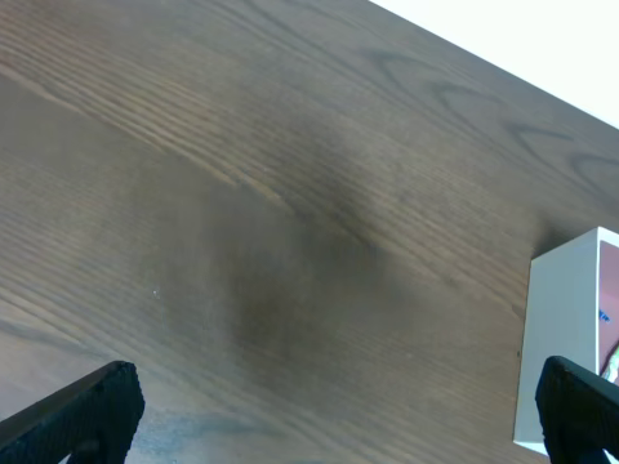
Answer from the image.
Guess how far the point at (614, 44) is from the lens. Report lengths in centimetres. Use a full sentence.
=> From the viewpoint of this photo, the point at (614, 44) is 48.6 cm away.
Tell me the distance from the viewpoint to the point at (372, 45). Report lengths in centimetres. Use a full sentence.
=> Looking through the camera, the point at (372, 45) is about 52.9 cm away.
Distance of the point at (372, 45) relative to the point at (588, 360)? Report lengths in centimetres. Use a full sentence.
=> The real-world distance between the point at (588, 360) and the point at (372, 45) is approximately 42.4 cm.
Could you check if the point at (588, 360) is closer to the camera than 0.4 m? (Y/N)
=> Y
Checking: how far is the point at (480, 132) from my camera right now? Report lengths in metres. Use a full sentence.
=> The z-distance from the camera to the point at (480, 132) is 0.508 m.
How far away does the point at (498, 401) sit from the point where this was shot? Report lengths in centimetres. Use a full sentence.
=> Looking through the camera, the point at (498, 401) is about 37.3 cm away.
